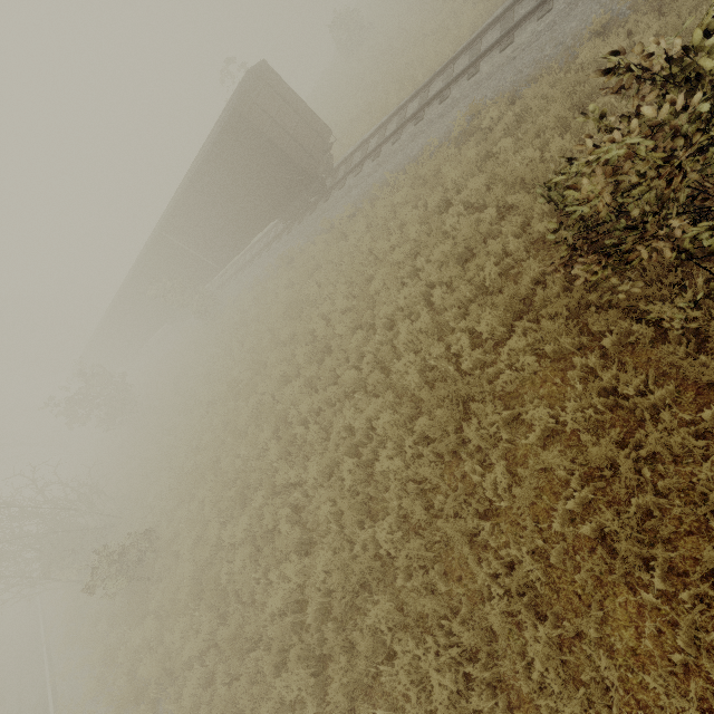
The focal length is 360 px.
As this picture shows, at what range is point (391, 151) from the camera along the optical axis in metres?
13.1

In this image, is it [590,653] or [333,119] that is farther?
[333,119]

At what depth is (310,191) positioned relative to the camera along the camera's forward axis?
51.6 ft

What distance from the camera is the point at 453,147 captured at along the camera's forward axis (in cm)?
1035

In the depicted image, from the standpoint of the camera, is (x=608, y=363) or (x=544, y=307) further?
(x=544, y=307)

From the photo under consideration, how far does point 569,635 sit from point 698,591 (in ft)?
4.54

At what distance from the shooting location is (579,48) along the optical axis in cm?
827

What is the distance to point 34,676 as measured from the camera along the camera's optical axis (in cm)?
1703

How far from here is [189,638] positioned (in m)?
9.11

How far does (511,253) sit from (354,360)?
14.5 feet

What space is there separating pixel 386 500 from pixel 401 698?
280cm

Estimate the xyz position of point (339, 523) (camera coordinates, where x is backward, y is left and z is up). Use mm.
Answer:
(-6871, 333, -3210)

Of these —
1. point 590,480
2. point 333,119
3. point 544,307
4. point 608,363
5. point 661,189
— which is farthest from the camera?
point 333,119

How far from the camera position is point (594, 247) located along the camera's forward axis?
18.5 feet

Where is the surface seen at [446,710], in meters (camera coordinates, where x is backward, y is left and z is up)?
(-4.27, -1.07, -4.22)

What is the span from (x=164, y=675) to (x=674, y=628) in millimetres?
11303

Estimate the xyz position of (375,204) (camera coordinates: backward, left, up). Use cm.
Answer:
(-1233, -64, 526)

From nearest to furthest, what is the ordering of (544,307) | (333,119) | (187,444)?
(544,307)
(187,444)
(333,119)

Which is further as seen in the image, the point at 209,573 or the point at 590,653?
the point at 209,573

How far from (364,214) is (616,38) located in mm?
7919

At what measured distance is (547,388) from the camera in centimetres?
563

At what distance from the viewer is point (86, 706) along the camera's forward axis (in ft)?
39.4

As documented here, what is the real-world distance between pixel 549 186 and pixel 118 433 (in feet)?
110
